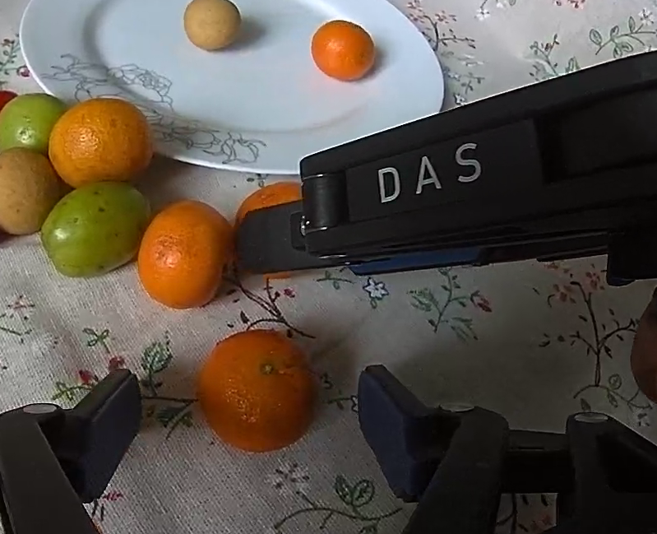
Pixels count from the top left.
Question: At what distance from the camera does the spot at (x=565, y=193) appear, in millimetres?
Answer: 81

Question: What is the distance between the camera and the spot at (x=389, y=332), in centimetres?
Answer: 20.5

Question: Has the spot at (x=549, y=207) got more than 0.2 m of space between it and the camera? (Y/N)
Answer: N.

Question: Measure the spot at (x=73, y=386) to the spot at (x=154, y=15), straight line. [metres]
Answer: 0.207

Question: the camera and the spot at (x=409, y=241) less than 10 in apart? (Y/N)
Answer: Y.

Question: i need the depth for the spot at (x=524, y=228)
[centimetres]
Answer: 9.3

